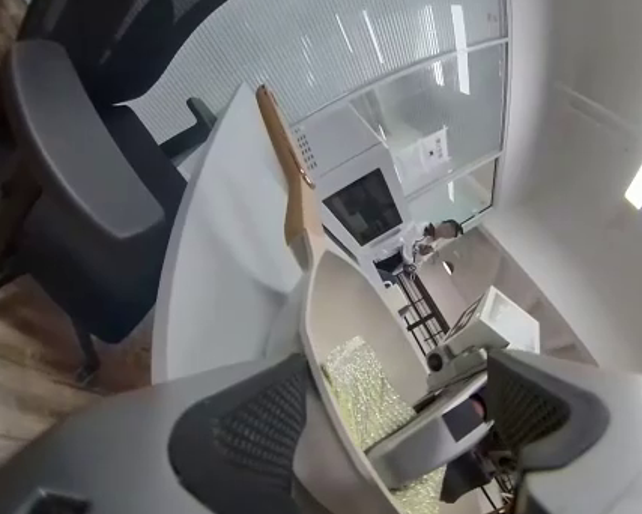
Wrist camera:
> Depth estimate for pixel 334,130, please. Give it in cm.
58.6 cm
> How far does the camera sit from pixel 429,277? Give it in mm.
4503 mm
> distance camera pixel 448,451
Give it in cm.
9.0 cm
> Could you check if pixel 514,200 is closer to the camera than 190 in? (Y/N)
Y
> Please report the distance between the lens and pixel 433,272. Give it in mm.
4519 mm
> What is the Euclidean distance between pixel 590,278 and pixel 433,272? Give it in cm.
312.6 cm
